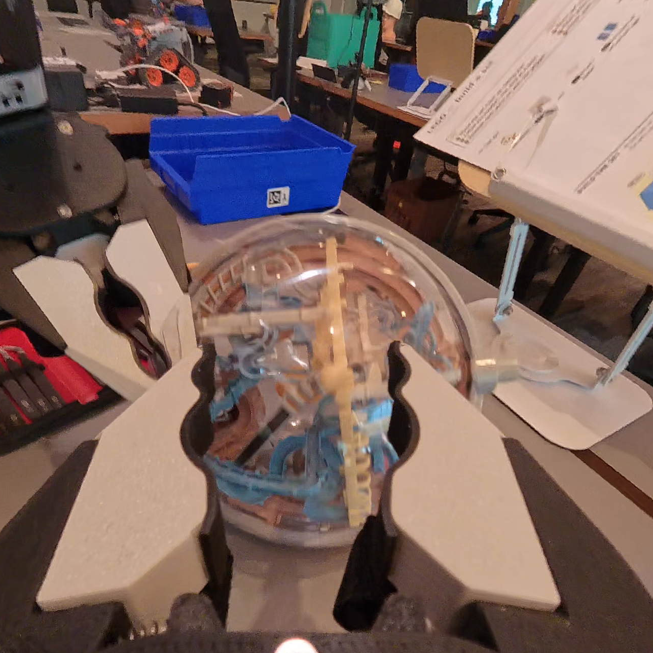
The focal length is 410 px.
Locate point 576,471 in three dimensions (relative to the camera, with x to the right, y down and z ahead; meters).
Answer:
(0.223, 0.134, 0.367)

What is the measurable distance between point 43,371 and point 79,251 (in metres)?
0.232

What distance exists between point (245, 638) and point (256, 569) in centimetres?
24.8

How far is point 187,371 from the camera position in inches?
4.34

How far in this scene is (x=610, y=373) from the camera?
431 millimetres

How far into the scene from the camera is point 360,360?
0.173 meters

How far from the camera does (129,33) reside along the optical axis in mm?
894

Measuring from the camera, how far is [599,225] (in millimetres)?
353

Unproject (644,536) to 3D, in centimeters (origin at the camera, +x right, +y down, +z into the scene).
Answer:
(25.2, 17.0, 32.1)

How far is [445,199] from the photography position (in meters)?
2.552

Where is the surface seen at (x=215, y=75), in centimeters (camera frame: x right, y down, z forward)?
(-31.4, -66.9, 121.7)

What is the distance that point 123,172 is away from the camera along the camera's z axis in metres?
0.203

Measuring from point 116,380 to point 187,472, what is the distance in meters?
0.120

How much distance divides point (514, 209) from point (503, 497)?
403 millimetres

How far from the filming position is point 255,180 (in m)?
0.673

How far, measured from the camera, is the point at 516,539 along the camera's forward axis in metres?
0.067
